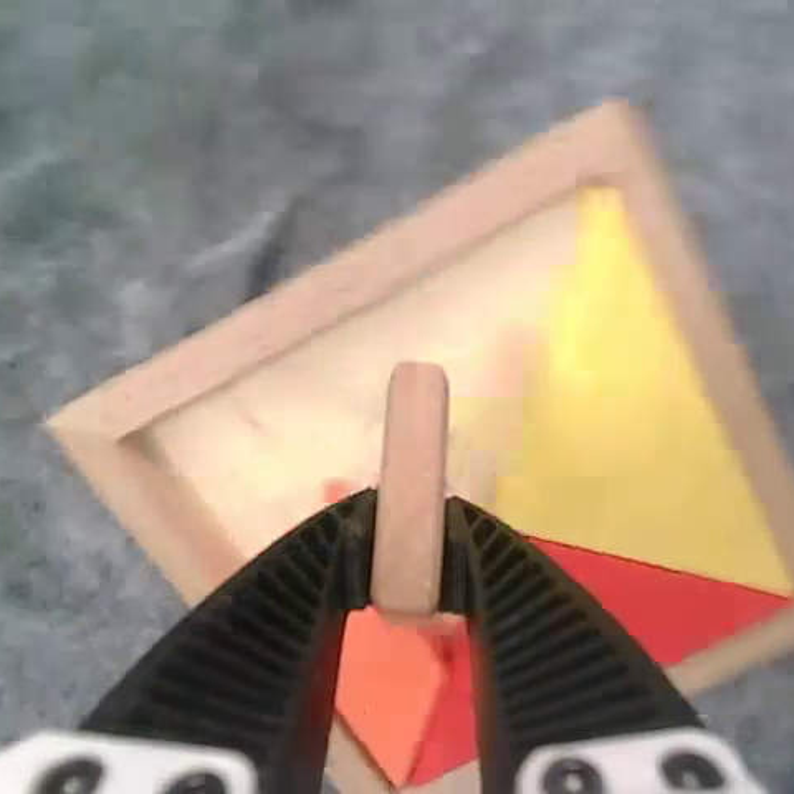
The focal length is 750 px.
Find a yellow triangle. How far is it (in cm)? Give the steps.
Position in the image: (626, 467)
Opposite edges: (496, 480), (701, 386)
Span in pixels = √((701 − 496)² + (480 − 386)²) = 226 px
Real span ≈ 4.5 cm
Distance = focal length × real span / span in pixels = 750 × 4.5 / 226 = 14.9 cm
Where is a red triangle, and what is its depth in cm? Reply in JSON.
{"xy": [677, 612], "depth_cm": 16.5}
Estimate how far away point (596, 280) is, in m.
0.14
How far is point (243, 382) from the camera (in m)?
0.15
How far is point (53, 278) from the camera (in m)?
0.14
